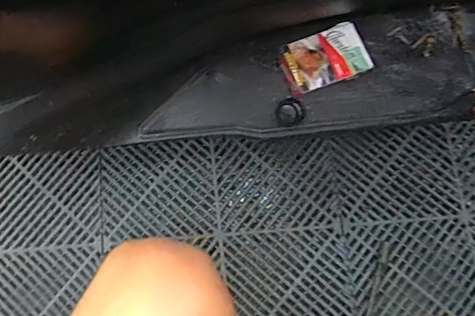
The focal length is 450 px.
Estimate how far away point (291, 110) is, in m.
0.485
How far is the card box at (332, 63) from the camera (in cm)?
49.1
